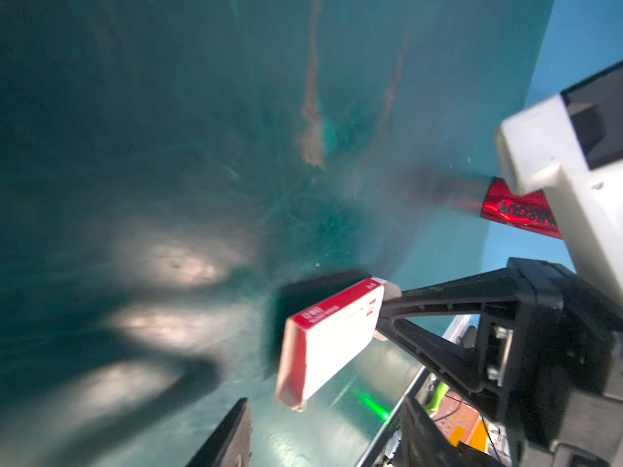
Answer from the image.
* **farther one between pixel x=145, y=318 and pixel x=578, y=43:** Pixel x=578, y=43
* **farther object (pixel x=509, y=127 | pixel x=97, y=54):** Pixel x=509, y=127
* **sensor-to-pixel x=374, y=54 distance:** 0.105 metres
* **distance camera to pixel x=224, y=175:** 0.077 metres
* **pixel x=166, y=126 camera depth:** 0.065 metres
